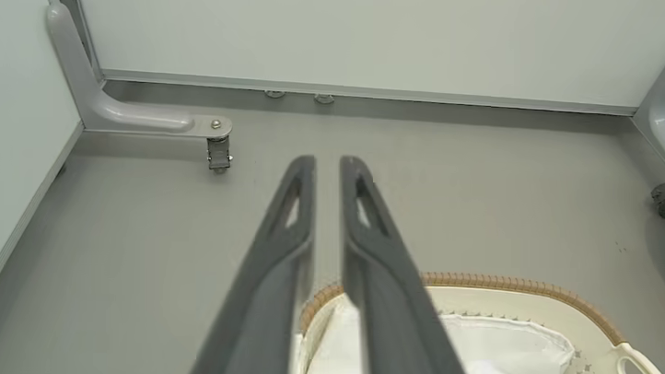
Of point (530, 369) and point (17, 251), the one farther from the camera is point (17, 251).
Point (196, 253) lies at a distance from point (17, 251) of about 23.1 cm.
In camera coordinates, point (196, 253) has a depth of 59.5 cm.
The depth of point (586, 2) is 64.5 cm.
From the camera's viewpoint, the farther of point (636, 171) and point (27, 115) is point (636, 171).
